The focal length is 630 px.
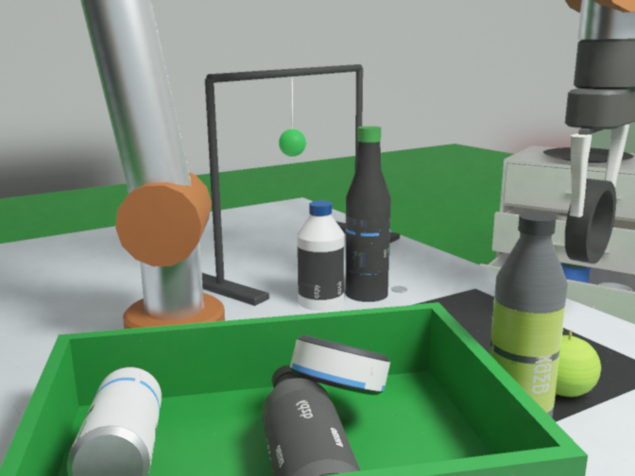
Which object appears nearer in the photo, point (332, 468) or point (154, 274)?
point (332, 468)

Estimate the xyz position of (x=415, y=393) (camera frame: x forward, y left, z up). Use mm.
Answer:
(630, -96, -154)

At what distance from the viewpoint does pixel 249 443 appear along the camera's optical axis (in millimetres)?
551

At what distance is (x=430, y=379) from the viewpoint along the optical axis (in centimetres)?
65.6

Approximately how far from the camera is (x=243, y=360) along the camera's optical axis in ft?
2.055

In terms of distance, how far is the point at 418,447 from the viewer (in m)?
0.546

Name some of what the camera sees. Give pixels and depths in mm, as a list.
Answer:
- bottle (304,429): 467 mm
- ball (292,143): 949 mm
- can (339,365): 524 mm

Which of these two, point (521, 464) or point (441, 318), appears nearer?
point (521, 464)

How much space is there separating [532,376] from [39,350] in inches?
21.12

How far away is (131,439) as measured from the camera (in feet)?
1.342

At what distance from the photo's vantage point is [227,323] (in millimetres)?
617

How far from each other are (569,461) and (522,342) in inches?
5.71

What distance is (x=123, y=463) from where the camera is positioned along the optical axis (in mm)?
409

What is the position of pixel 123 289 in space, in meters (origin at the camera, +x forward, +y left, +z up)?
(0.906, 0.281, -0.075)

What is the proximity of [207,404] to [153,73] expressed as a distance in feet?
1.118

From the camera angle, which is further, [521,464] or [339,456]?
[339,456]

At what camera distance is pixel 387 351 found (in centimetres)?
65.6

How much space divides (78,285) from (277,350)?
428mm
